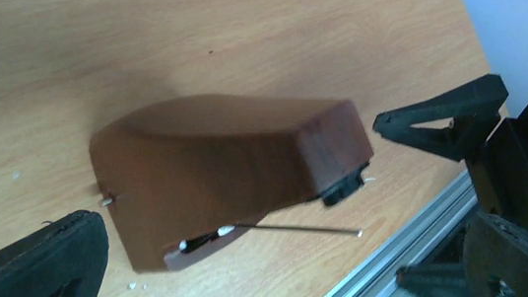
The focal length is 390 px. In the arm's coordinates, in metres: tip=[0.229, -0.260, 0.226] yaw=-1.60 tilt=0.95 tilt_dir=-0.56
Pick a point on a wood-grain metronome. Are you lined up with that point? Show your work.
Wood-grain metronome: at (192, 166)
Where the gripper would land if it went straight down: (101, 226)
Gap right in the picture ≈ 0.008 m
Gap up in the picture ≈ 0.026 m
Picture right, in the arm's axes = (cos(yaw), sin(yaw)) = (cos(-1.60), sin(-1.60)) = (-0.029, -1.000)
Picture up, in the arm's axes = (-sin(yaw), cos(yaw)) = (1.000, -0.029)
Move = gap right × picture right + gap up × picture up = 0.008 × (-0.029, -1.000) + 0.026 × (1.000, -0.029) = (0.026, -0.009) m
Target = tip + move = (0.229, -0.260) + (0.026, -0.009) = (0.255, -0.269) m
Length of the move = √(0.026² + (-0.009)²) = 0.028 m
Lined up (within 0.02 m)? 0.028 ≥ 0.02, so no
